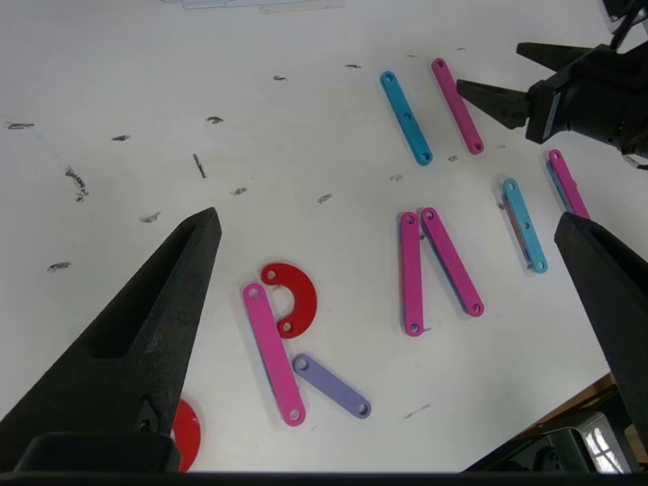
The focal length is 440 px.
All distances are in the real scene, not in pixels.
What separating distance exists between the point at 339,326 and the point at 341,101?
24.5 cm

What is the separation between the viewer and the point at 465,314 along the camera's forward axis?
467 mm

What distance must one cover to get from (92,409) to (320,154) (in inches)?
16.09

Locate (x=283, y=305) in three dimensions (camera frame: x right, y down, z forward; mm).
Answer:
(-37, 58, 413)

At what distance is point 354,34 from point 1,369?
47.0cm

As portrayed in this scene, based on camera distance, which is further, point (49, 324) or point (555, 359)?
point (555, 359)

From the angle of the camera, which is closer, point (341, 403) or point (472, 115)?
point (341, 403)

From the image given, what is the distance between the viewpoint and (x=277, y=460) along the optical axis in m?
0.383

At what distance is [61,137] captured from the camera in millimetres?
391

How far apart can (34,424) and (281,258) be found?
35.6 cm

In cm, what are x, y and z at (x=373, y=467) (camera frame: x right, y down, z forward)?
(4.7, 21.0, 40.4)

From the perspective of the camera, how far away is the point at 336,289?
0.431m

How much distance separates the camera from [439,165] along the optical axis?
50.0cm

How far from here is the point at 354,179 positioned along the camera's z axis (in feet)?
1.523

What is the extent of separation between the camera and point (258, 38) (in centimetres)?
46.9

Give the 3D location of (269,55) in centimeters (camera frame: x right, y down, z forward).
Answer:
(-5.7, -20.0, 46.8)

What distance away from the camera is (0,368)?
34.3 cm

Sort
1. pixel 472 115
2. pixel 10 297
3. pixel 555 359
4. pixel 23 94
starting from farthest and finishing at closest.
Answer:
1. pixel 472 115
2. pixel 555 359
3. pixel 23 94
4. pixel 10 297

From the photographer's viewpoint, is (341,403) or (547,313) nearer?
(341,403)

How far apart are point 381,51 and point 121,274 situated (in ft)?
1.227

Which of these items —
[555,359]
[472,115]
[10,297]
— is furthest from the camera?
[472,115]

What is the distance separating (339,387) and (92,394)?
1.163 ft

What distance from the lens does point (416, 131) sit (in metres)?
0.492
